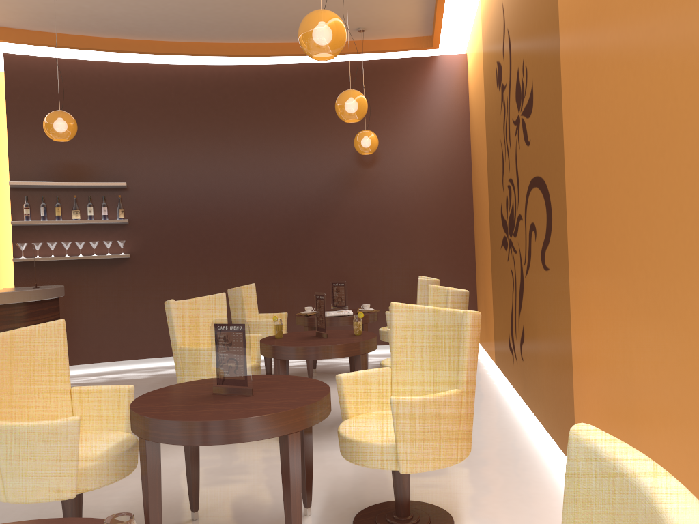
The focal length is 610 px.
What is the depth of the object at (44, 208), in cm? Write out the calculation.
Endpoints: (42, 196), (44, 221)
Actual size ≈ 29.5 cm
Size in pixels = sqrt((44 - 42)^2 + (221 - 196)^2) = 25 px
Depth = focal length * actual size / size in pixels = 610 * 29.5 / 25 = 719.8 cm
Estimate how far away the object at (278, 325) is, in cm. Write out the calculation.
Endpoints: (277, 315), (279, 338)
Actual size ≈ 17.4 cm
Size in pixels = sqrt((279 - 277)^2 + (338 - 315)^2) = 23 px
Depth = focal length * actual size / size in pixels = 610 * 17.4 / 23 = 461.5 cm
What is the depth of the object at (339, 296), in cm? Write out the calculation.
Endpoints: (339, 282), (339, 310)
Actual size ≈ 29.5 cm
Size in pixels = 310 - 282 = 28 px
Depth = focal length * actual size / size in pixels = 610 * 29.5 / 28 = 642.7 cm
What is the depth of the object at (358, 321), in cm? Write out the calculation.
Endpoints: (358, 310), (357, 335)
Actual size ≈ 18.7 cm
Size in pixels = sqrt((358 - 357)^2 + (335 - 310)^2) = 25 px
Depth = focal length * actual size / size in pixels = 610 * 18.7 / 25 = 456.3 cm
